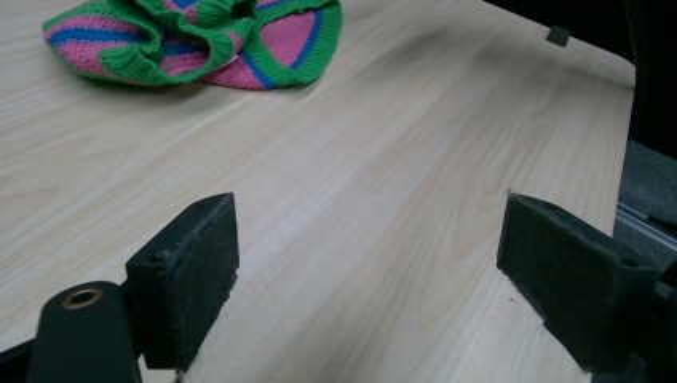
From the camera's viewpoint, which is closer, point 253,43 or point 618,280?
point 618,280

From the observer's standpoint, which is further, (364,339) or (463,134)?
(463,134)

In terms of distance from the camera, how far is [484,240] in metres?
0.18

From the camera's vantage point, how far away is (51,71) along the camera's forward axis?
0.21m

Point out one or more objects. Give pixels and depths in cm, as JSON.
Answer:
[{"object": "knit", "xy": [198, 40], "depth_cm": 22.4}]

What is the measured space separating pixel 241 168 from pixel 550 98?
25.9cm

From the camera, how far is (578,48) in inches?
14.36

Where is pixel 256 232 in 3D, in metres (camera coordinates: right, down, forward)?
(-0.039, 0.019, 0.165)

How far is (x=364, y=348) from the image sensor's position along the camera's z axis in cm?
13.9

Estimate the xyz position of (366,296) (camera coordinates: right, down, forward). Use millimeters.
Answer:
(12, 46, 153)

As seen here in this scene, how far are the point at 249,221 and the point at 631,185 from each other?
1564mm

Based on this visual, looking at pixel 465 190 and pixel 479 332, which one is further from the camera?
pixel 465 190

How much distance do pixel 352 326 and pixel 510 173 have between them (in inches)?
5.72

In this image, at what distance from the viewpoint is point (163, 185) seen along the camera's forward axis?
173mm

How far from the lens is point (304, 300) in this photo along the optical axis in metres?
0.15

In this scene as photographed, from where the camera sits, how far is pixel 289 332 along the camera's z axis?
13.8 centimetres

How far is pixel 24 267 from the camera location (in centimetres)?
13.8

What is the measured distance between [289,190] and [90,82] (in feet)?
0.48
